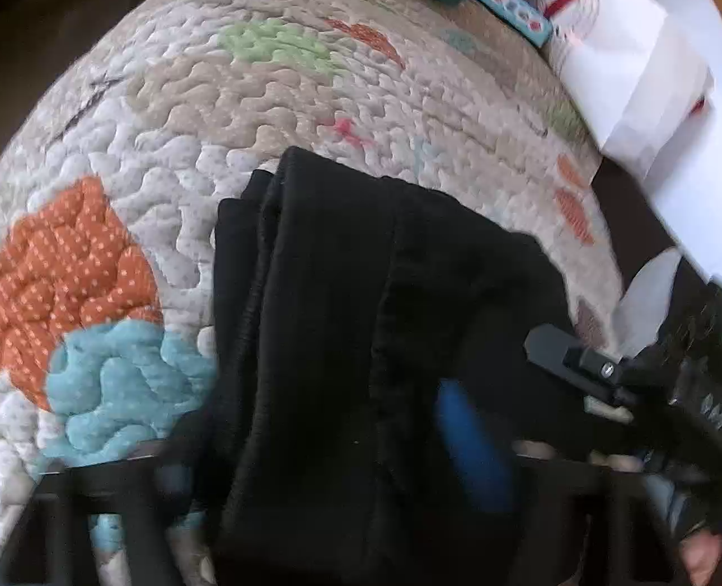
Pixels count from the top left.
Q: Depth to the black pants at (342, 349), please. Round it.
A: Roughly 11 centimeters.
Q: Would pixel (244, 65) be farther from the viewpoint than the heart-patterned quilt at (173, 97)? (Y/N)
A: Y.
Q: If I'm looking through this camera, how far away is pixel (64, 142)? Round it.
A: Roughly 11 centimeters.
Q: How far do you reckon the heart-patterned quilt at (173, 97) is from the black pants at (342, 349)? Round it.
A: Roughly 15 centimeters.
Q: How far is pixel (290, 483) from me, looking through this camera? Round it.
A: Roughly 9 centimeters.
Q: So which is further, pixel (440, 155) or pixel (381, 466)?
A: Pixel (440, 155).
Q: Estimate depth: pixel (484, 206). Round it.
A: Roughly 27 centimeters.
